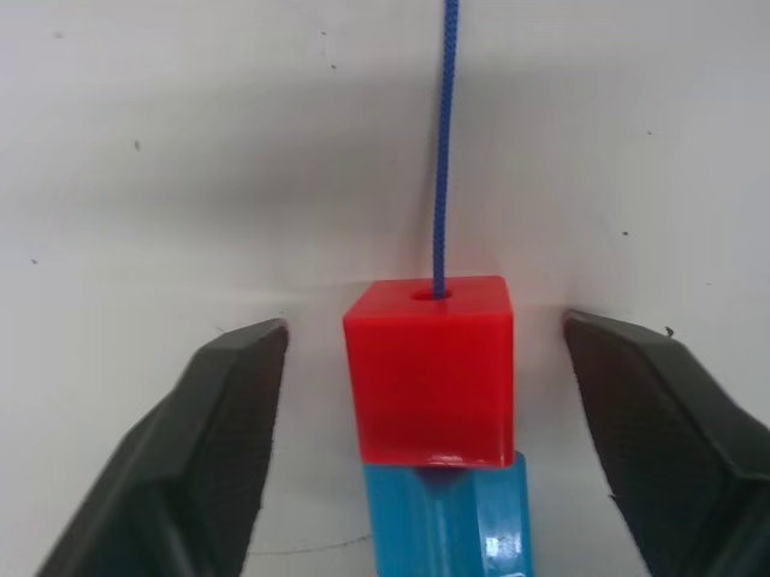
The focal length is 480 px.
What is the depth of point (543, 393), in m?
0.106
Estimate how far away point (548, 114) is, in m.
0.094
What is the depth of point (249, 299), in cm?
11.4
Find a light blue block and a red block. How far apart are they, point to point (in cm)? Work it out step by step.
Light blue block: at (442, 522), depth ≈ 9.6 cm
Red block: at (431, 361), depth ≈ 8.0 cm
Gap across the image ≈ 3.5 cm
Depth gap = 9.6 - 8.0 = 1.6 cm
Straight-line distance = √(gap across the image² + depth gap²) = √(3.5² + 1.6²) = 3.8 cm
